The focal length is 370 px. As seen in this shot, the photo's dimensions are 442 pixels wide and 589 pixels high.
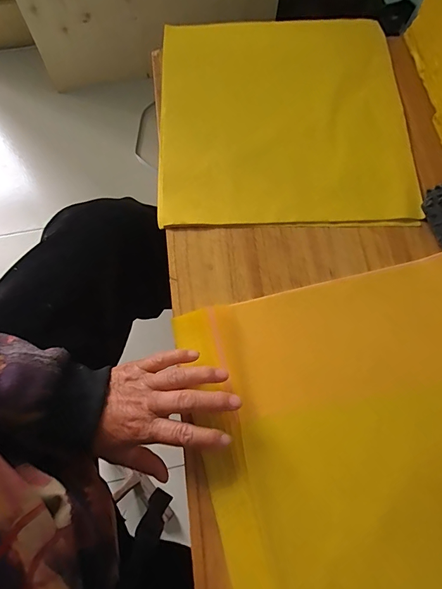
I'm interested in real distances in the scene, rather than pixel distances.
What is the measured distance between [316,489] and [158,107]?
451 mm

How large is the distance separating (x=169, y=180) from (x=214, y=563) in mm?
382

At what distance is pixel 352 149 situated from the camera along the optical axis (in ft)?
1.465

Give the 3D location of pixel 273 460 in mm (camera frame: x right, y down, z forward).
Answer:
(49, 153, 341)

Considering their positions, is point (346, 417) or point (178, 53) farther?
point (178, 53)

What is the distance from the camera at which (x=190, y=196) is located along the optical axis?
421 millimetres

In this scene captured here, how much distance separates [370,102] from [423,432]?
391mm

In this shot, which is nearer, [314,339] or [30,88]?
[314,339]

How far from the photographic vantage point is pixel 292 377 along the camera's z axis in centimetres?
36.9

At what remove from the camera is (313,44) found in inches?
19.09

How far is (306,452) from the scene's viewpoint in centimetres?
34.7

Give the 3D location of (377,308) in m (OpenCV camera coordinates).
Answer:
(0.162, 0.014, 0.385)

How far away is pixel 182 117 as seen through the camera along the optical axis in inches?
17.52

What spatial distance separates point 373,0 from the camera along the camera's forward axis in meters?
1.052

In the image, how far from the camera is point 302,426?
355 mm

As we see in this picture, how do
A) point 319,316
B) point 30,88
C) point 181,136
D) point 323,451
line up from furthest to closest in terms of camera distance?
1. point 30,88
2. point 181,136
3. point 319,316
4. point 323,451

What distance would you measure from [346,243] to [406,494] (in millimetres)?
252

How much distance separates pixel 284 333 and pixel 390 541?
0.201 m

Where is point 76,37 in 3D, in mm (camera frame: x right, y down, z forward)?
(-348, -620, 892)

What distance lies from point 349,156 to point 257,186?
0.121 meters

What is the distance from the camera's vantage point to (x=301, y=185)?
0.432 metres

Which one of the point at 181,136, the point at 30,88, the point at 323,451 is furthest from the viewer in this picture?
the point at 30,88
